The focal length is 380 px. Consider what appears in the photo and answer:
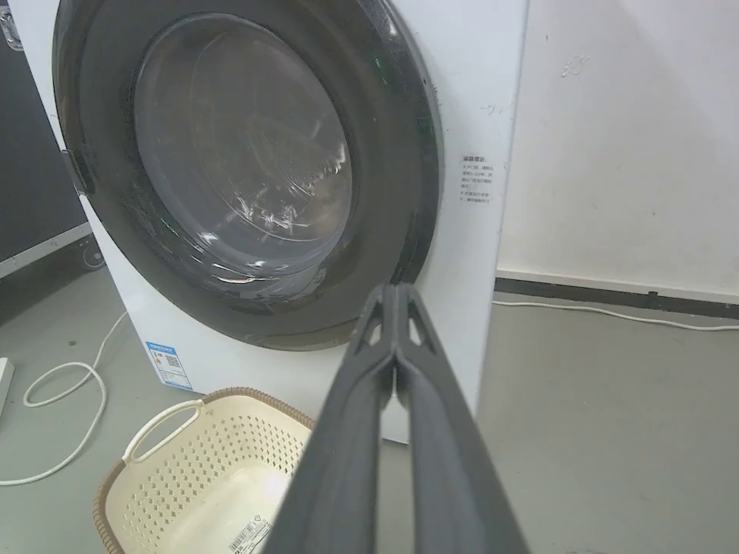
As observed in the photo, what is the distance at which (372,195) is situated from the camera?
0.369 metres

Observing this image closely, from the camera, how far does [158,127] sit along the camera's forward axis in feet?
1.613

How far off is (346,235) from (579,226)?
2.271 ft

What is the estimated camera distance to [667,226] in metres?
0.797

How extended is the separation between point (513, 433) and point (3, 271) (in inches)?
51.09

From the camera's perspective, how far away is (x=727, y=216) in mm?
751

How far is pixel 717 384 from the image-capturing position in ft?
2.285

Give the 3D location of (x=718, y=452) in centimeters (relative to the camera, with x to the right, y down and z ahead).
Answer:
(58.2, 29.4, 57.8)

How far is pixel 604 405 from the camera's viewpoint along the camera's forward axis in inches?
26.95

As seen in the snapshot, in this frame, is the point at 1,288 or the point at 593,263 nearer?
the point at 593,263

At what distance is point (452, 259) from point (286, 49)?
0.908ft

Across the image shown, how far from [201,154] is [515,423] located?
67.0 cm

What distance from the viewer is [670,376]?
2.383 ft

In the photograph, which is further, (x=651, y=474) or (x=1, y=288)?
(x=1, y=288)

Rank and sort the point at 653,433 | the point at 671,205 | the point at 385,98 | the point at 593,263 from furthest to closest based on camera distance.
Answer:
the point at 593,263
the point at 671,205
the point at 653,433
the point at 385,98

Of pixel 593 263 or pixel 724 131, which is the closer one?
pixel 724 131

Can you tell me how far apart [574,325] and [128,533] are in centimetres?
91.6

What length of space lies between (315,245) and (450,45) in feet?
0.947

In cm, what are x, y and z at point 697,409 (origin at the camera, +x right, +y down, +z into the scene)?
(61.1, 24.8, 65.4)

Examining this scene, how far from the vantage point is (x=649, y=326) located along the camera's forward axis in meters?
0.856

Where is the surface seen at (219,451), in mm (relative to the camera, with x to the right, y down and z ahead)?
(-235, 274, 598)

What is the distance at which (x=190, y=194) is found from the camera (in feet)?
1.783

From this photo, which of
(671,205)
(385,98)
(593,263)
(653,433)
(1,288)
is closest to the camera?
(385,98)
